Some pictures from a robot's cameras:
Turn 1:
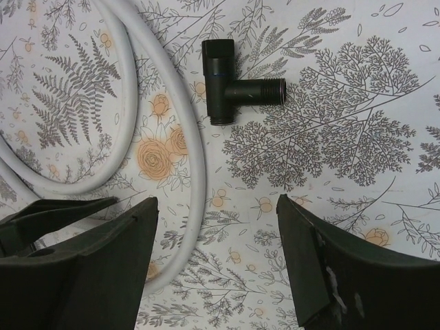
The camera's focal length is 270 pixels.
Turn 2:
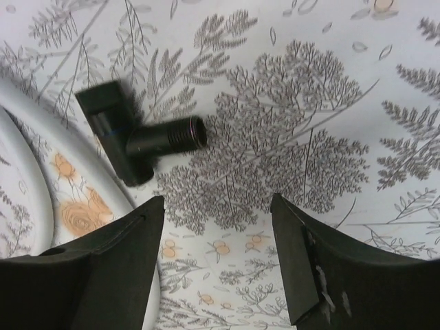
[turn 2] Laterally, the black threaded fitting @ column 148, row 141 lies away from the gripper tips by 40 mm to the left.
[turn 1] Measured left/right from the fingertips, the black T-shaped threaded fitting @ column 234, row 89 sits 11 mm to the right.
